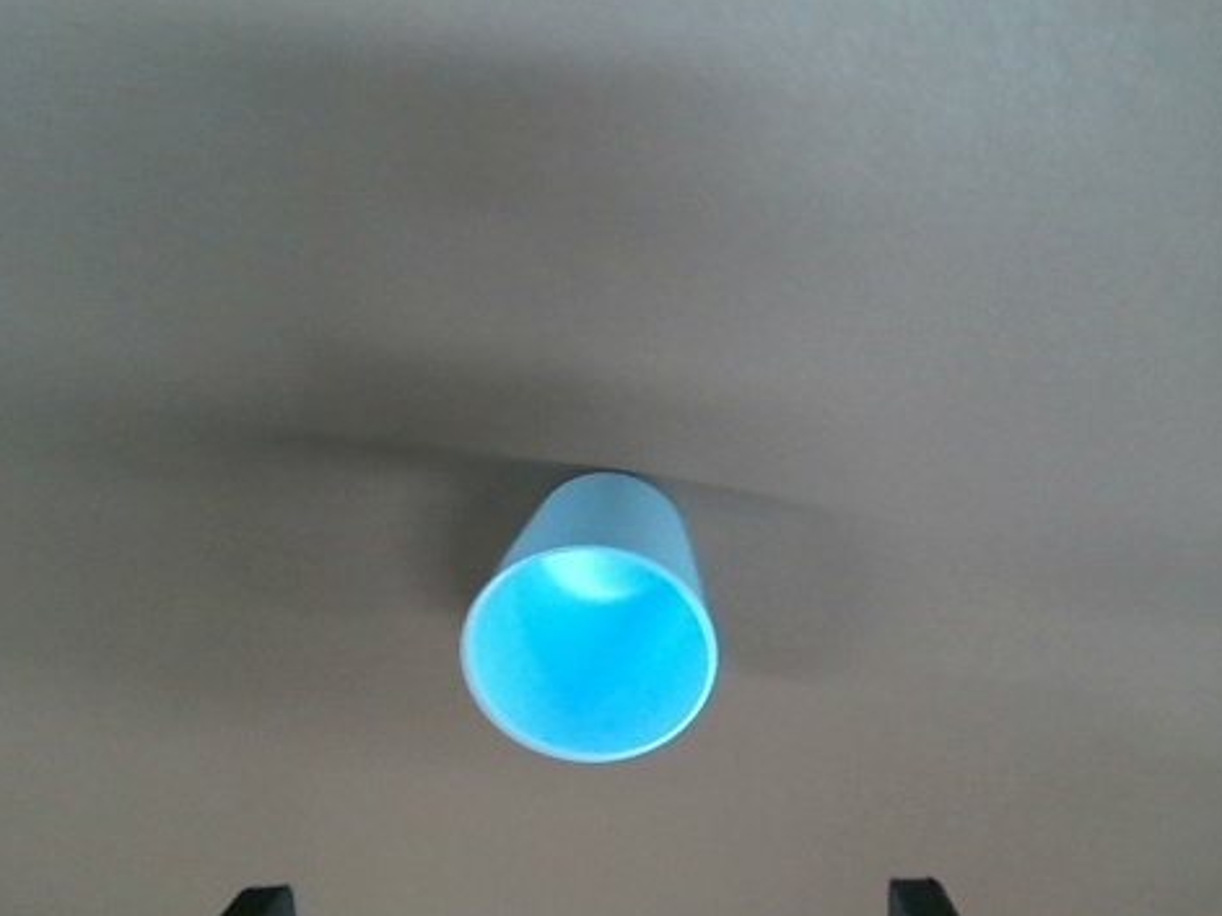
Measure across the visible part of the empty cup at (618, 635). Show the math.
Physical size: about 7.4 cm
Endpoints: (504, 559), (709, 696)
Size in pixels = sqrt((709 - 504)^2 + (696 - 559)^2) = 247 px
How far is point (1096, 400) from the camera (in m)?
0.34
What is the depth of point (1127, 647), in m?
0.39
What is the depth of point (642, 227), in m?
0.33
